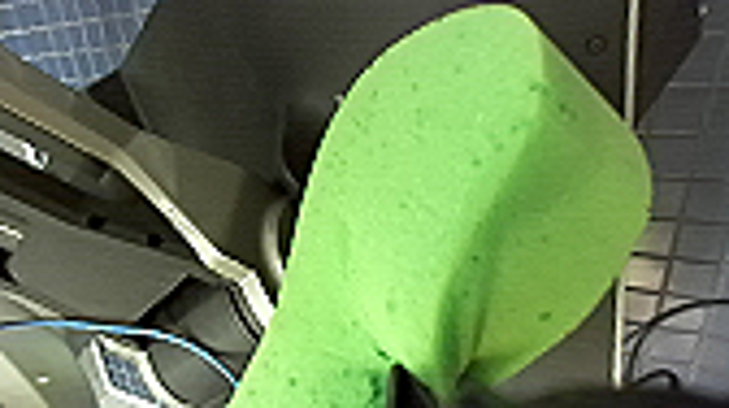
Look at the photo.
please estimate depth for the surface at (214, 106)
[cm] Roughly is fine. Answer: 36 centimeters
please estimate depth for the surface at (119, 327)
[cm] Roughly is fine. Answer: 26 centimeters
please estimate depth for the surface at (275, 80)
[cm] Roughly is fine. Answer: 30 centimeters
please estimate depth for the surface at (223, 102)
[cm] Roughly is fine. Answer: 35 centimeters
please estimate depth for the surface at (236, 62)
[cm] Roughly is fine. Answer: 32 centimeters
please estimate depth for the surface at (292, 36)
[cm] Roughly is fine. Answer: 28 centimeters
